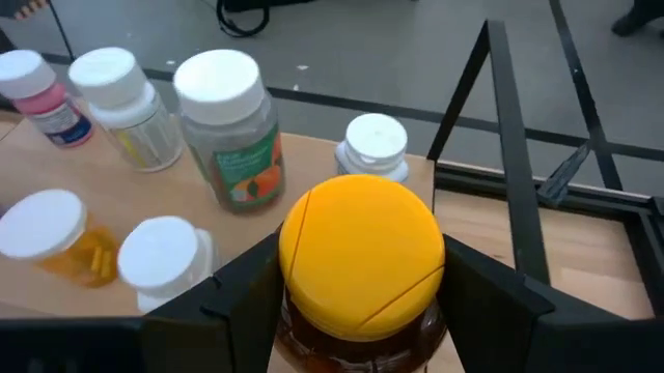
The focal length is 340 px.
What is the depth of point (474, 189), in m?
0.342
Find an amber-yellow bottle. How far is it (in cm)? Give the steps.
Pixel: (54, 236)
Edges: (49, 270), (78, 198)
Size in pixels = sqrt((78 - 49)^2 + (270 - 198)^2) = 78 px
Physical size: about 4.6 cm
Distance from the camera = focal length * physical size / size in pixels = 340 * 4.6 / 78 = 20.1 cm
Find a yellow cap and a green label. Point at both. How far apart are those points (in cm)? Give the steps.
Yellow cap: pixel (363, 252), depth: about 9.2 cm
Green label: pixel (250, 166), depth: about 22.6 cm
Offset in the image plane: about 7.0 cm
Depth offset = 22.6 - 9.2 = 13.4 cm
Straight-line distance = sqrt(offset in the image plane^2 + depth offset^2) = sqrt(7.0^2 + 13.4^2) = 15.1 cm
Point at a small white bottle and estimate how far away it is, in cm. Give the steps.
Pixel: (369, 153)
Edges: (343, 141), (405, 150)
Size in pixels = sqrt((405 - 343)^2 + (150 - 141)^2) = 63 px
Physical size: about 3.9 cm
Distance from the camera = focal length * physical size / size in pixels = 340 * 3.9 / 63 = 21.0 cm
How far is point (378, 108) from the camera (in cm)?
162.8
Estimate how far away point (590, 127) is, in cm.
157.6
